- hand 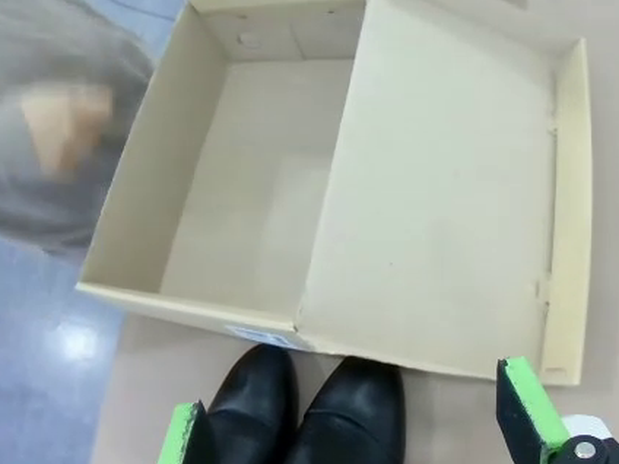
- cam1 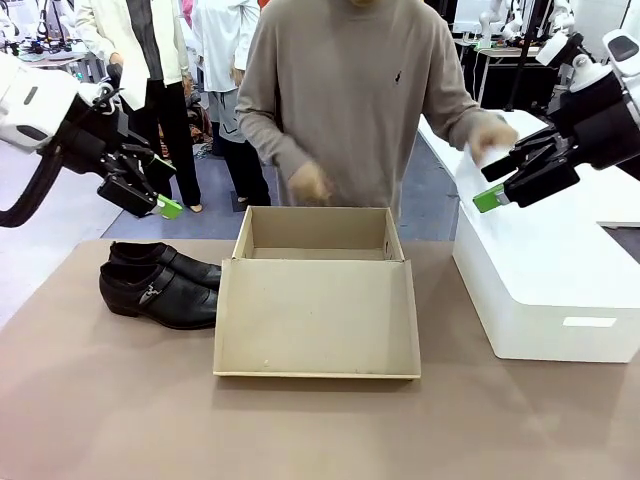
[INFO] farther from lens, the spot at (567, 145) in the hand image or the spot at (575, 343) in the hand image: the spot at (567, 145) in the hand image
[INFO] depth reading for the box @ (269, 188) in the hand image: 55cm
